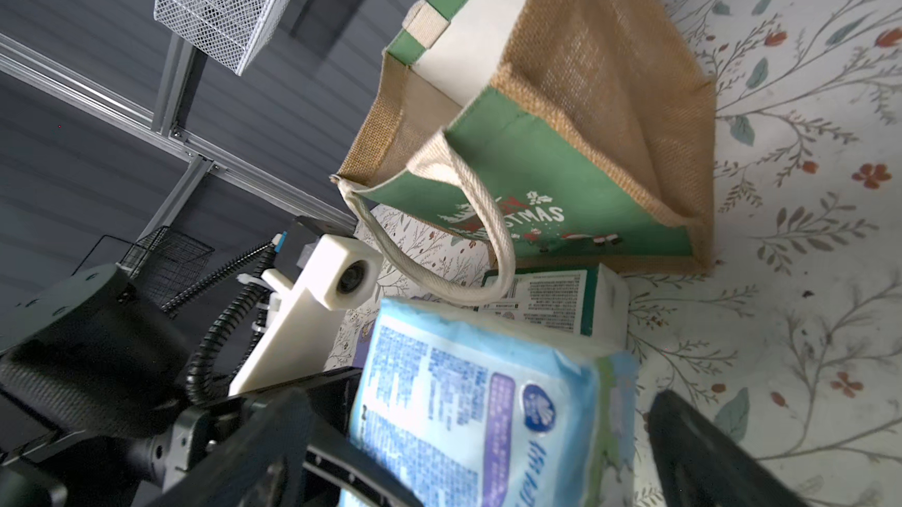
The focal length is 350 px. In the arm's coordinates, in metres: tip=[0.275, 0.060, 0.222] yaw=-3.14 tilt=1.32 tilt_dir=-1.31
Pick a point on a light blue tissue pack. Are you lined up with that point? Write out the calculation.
Light blue tissue pack: at (496, 406)
Spot straight below the gripper: (528, 424)
Error right in the image: about -0.010 m
Error up in the image: about 0.006 m
Image right, in the arm's axes = (cos(yaw), sin(yaw)) = (cos(-3.14), sin(-3.14)) = (-1.000, -0.002)
Image up, in the arm's axes = (-sin(yaw), cos(yaw)) = (0.002, -1.000)
Move = error right * image right + error up * image up = -0.010 * (-1.000, -0.002) + 0.006 * (0.002, -1.000) = (0.010, -0.006) m
Target = tip + move = (0.275, 0.060) + (0.010, -0.006) = (0.285, 0.054) m
Distance to move = sqrt(0.010^2 + (-0.006)^2) = 0.012 m
Lined up (within 0.02 m)? 0.012 < 0.02, so yes
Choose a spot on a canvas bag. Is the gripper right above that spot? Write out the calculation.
Canvas bag: at (537, 129)
Spot straight below the gripper: (528, 424)
Error right in the image: about 0.017 m
Error up in the image: about 0.126 m
Image right, in the arm's axes = (cos(yaw), sin(yaw)) = (cos(-3.14), sin(-3.14)) = (-1.000, -0.002)
Image up, in the arm's axes = (-sin(yaw), cos(yaw)) = (0.002, -1.000)
Move = error right * image right + error up * image up = 0.017 * (-1.000, -0.002) + 0.126 * (0.002, -1.000) = (-0.017, -0.126) m
Target = tip + move = (0.275, 0.060) + (-0.017, -0.126) = (0.258, -0.066) m
Distance to move = sqrt((-0.017)^2 + (-0.126)^2) = 0.127 m
Lined up (within 0.02 m)? 0.127 >= 0.02, so no
